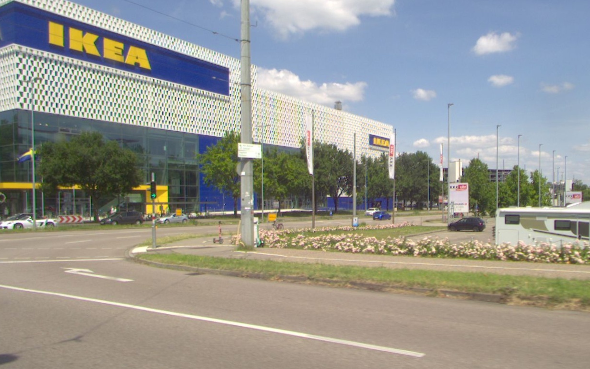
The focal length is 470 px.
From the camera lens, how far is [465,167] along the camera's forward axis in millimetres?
76567

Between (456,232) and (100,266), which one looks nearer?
(100,266)

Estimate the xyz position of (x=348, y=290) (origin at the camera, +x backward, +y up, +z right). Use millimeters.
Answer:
(-9058, -1988, 1059)

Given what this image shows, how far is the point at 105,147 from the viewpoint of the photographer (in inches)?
2505

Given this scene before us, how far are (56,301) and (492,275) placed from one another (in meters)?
7.95

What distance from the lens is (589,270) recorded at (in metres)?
9.90

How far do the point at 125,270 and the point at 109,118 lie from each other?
75031mm

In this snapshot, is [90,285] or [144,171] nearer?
[90,285]

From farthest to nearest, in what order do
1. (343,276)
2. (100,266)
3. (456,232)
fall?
1. (456,232)
2. (100,266)
3. (343,276)

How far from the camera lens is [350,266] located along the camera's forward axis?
10.9 m

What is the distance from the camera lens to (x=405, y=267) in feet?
35.0

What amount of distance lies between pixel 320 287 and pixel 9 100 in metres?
77.5

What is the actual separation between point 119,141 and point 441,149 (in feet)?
146

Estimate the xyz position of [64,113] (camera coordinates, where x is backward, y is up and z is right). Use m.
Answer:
(-77.01, 10.32, -34.70)

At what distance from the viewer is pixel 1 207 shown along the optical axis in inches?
3004

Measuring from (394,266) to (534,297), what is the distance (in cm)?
454

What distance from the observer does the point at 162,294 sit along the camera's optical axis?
29.4 feet

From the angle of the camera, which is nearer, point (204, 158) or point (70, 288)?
point (70, 288)

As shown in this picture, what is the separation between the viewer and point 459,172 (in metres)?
74.6

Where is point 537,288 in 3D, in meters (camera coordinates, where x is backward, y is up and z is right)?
(-7.56, -1.70, 4.13)

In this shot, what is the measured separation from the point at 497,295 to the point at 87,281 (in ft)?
29.2

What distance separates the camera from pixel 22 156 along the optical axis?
216 feet

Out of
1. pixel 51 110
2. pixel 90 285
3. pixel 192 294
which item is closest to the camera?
pixel 192 294
